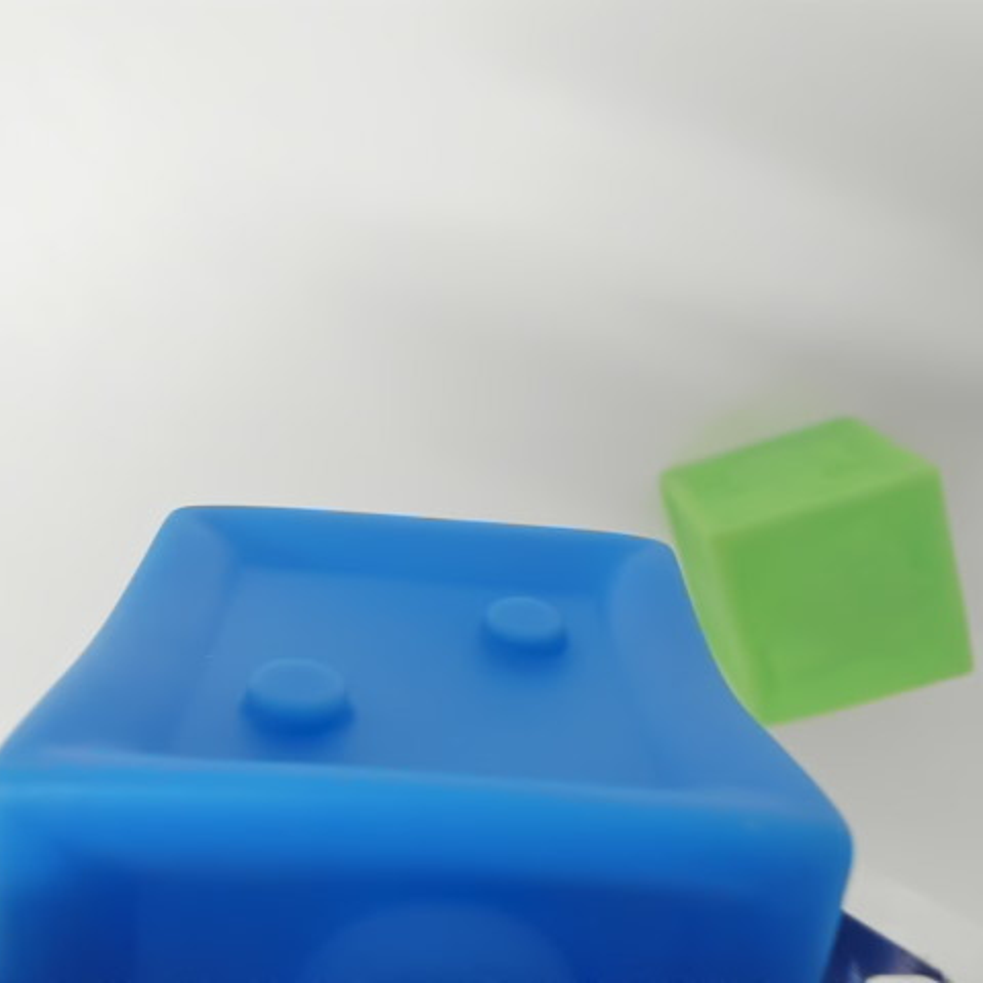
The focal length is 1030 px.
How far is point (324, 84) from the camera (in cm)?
26.2
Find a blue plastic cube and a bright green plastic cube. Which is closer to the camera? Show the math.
Blue plastic cube: at (267, 818), depth ~ 7.2 cm
Bright green plastic cube: at (811, 537), depth ~ 24.3 cm
Comparison: 7.2 < 24.3
Answer: blue plastic cube
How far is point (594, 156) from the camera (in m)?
0.266
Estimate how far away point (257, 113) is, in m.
0.264
